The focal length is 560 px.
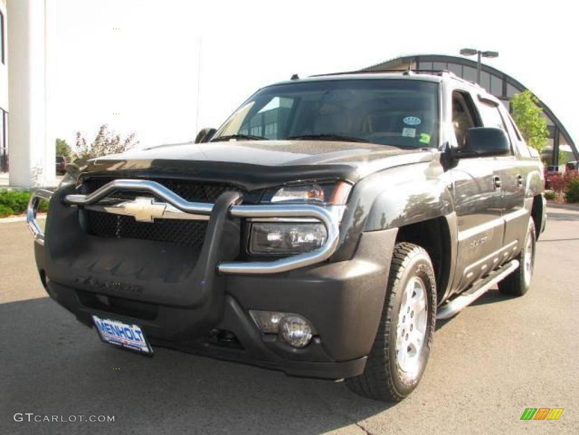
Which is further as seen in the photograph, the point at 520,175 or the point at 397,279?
the point at 520,175

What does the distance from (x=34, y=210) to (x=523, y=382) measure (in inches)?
132

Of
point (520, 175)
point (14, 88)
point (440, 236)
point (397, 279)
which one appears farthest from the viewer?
point (14, 88)

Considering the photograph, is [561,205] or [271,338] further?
[561,205]

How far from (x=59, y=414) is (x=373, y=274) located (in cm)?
176

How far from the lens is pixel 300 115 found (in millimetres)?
4195

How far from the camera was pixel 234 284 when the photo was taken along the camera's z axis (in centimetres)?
254

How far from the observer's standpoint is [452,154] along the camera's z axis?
365 centimetres

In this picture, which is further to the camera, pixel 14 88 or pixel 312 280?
pixel 14 88

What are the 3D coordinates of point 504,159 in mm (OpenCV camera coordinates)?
(1849, -498, 4832)

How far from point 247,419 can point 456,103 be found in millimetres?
2779

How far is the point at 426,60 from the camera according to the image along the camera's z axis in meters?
65.9

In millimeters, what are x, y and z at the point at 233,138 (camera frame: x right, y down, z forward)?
(-414, -586, 4180)

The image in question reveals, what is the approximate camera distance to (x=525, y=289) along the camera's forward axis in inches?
234

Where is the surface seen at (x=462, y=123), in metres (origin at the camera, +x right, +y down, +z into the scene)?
(1.35, -0.73, 4.39)

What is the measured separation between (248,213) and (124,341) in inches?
39.5

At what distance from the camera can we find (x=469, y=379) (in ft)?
11.7

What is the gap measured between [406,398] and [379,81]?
226 cm

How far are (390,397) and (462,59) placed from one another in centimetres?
6835

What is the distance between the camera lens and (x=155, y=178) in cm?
287

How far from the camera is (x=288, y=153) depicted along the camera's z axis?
301cm

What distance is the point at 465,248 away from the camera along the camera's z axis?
3.83 m

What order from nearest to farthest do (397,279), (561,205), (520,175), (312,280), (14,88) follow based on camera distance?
(312,280), (397,279), (520,175), (14,88), (561,205)
